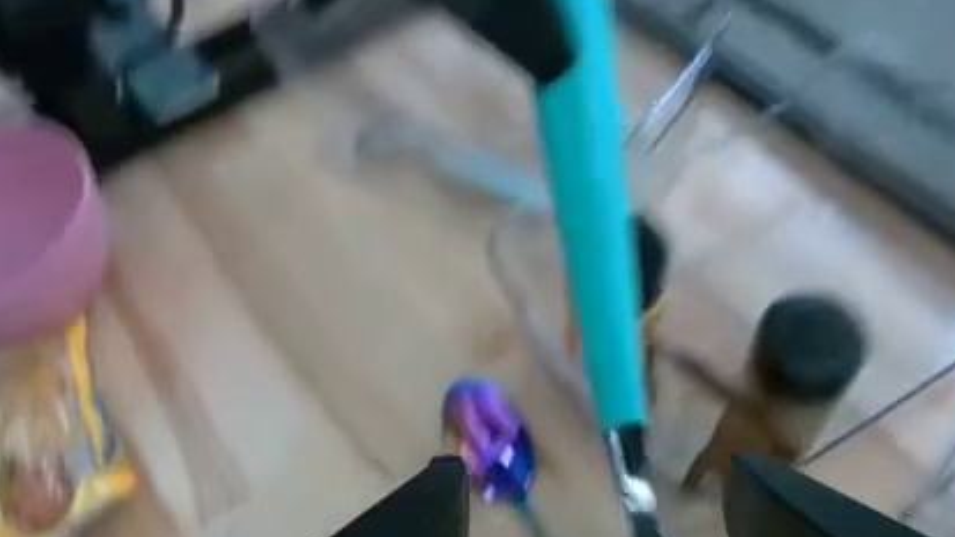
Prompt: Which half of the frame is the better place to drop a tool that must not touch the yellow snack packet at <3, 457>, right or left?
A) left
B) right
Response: B

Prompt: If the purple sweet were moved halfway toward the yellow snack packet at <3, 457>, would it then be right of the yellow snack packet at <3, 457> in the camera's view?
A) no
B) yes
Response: B

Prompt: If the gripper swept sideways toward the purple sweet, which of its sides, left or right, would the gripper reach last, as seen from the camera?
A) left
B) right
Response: A

